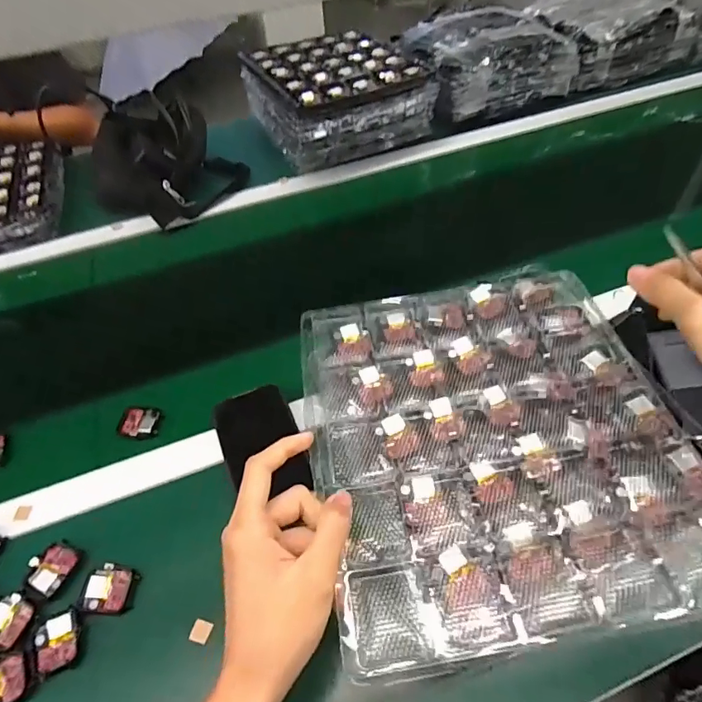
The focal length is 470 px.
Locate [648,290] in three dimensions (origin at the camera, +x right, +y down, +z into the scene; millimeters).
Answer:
(211, -43, 333)

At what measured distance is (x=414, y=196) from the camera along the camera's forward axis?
0.917 metres

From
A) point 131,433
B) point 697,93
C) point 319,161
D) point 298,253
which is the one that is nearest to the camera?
point 131,433

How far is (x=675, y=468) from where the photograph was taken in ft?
1.148

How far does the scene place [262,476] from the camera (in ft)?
1.047

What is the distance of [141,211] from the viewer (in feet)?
2.438

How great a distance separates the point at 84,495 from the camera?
0.473m

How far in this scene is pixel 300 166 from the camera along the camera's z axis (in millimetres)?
819

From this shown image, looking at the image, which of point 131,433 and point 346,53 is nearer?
point 131,433

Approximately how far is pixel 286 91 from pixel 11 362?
1.926 feet

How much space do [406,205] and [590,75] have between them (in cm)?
44.9

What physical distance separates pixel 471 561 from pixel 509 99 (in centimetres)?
86.9

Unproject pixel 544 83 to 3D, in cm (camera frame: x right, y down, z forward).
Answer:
(36.7, -50.7, 89.3)

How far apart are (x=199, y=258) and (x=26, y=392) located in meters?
0.325

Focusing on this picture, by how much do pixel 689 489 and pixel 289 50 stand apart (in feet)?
3.024

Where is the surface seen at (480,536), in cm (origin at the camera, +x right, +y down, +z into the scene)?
(9.0, 12.9, 32.7)

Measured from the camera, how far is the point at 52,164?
0.785 m

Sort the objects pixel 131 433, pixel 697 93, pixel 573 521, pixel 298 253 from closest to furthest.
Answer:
pixel 573 521 → pixel 131 433 → pixel 298 253 → pixel 697 93

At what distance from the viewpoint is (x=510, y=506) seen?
0.344m

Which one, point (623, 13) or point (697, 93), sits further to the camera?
point (697, 93)

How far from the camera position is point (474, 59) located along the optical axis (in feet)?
2.725

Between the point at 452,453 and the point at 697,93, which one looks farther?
the point at 697,93

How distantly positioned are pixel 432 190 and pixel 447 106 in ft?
0.480
